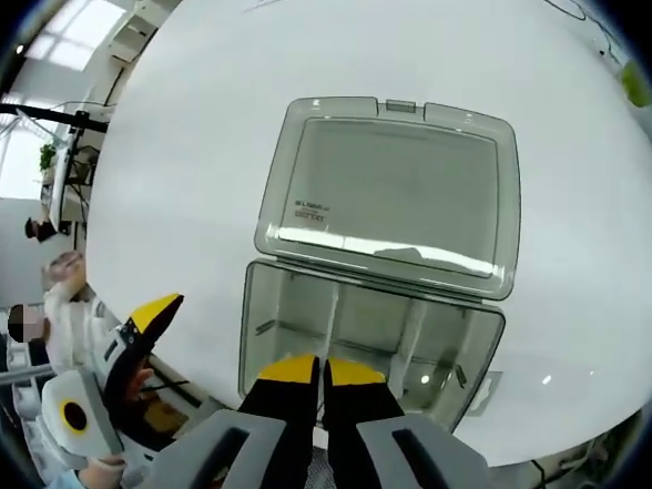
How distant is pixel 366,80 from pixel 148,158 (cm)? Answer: 31.6 cm
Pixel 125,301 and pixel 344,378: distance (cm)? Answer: 40.0 cm
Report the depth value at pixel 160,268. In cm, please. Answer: 24.1 cm
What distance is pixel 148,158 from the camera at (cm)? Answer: 26.0 cm
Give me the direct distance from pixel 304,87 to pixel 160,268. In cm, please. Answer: 26.5 cm
